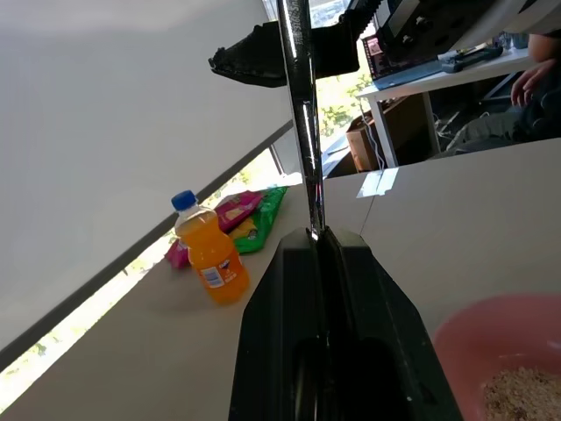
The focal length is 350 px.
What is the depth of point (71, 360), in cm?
49.7
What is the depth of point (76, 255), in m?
0.658
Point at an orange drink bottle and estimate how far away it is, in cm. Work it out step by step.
Location: (210, 260)
Edges: (188, 256), (228, 236)
Size in pixels = √((228 − 188)² + (256 − 236)²) = 45 px
Physical size ≈ 5.9 cm
Depth = focal length × physical size / size in pixels = 350 × 5.9 / 45 = 45.9 cm
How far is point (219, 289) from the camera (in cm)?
47.7
